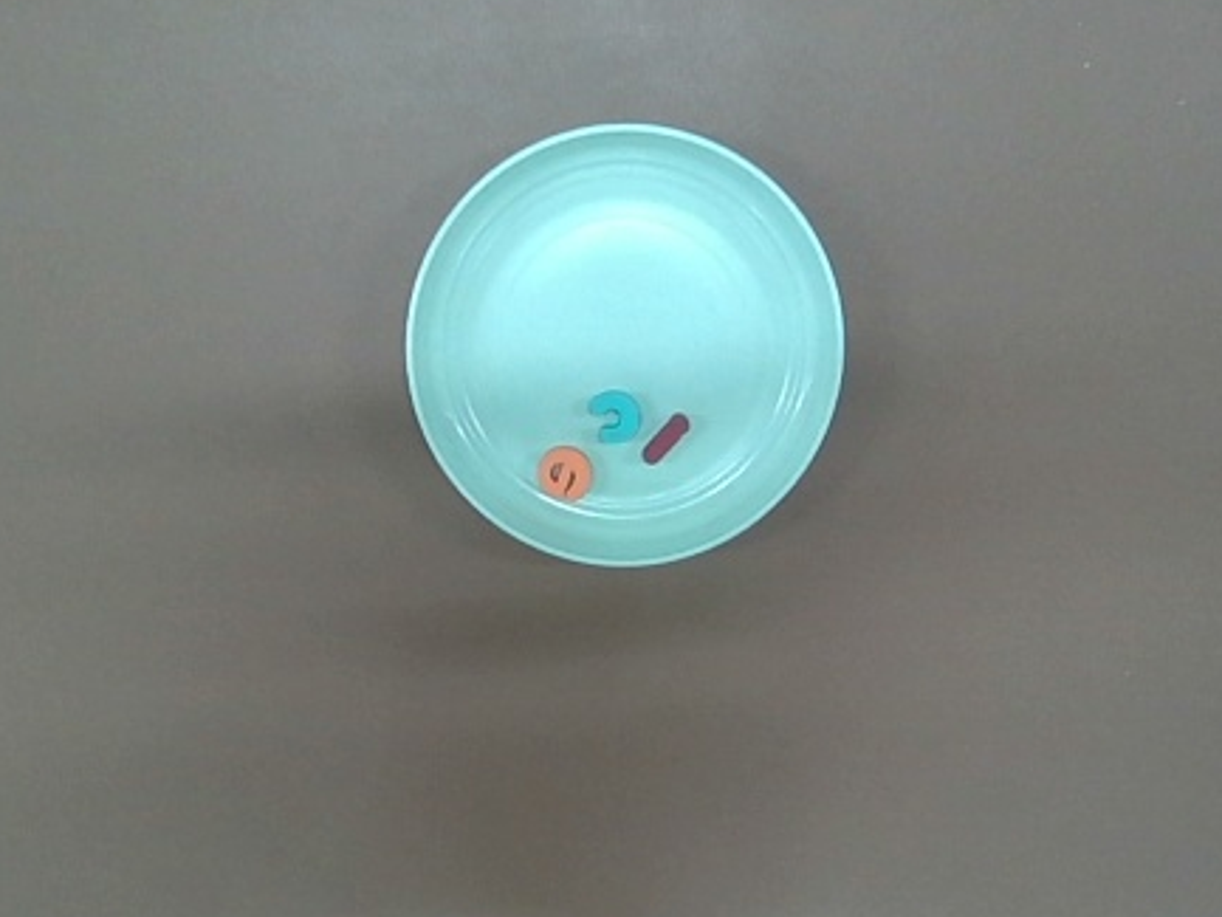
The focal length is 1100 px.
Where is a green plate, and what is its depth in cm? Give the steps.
Position in the image: (548, 277)
Edges: (626, 125), (626, 565)
Size in the image = 565 - 125 = 440 px
Real size ≈ 19.6 cm
Distance from the camera = focal length × real size / size in the image = 1100 × 19.6 / 440 = 49.0 cm
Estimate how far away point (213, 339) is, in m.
0.508
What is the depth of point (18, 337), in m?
0.503
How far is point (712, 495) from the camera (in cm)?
52.9
